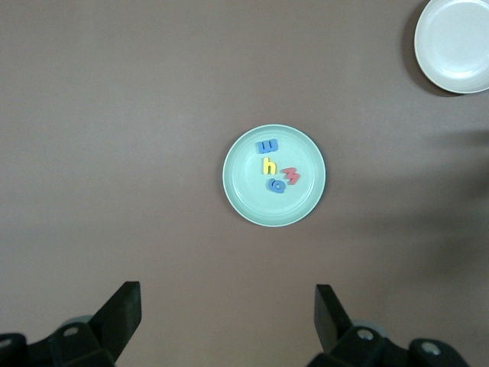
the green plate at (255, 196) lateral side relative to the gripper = right
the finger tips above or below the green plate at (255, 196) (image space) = below
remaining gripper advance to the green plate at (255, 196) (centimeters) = 44.0
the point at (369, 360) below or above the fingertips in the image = below
